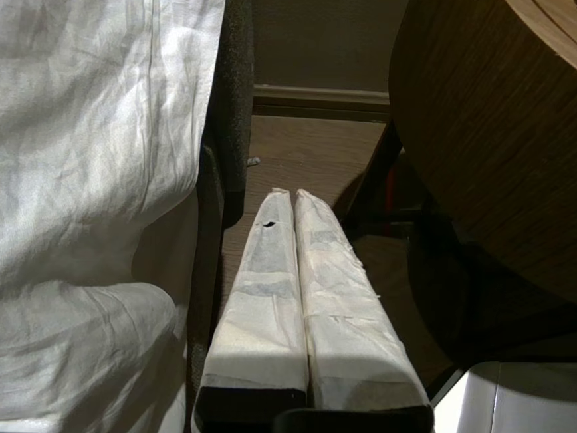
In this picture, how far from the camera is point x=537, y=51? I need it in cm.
The depth of point x=537, y=51 is 21.8 cm.
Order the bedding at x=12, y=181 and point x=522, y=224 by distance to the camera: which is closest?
Comparing the bedding at x=12, y=181 with point x=522, y=224, the nearer to the camera is the bedding at x=12, y=181.
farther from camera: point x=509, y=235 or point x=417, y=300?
Of point x=509, y=235 and point x=417, y=300, the one farther from the camera is point x=417, y=300.
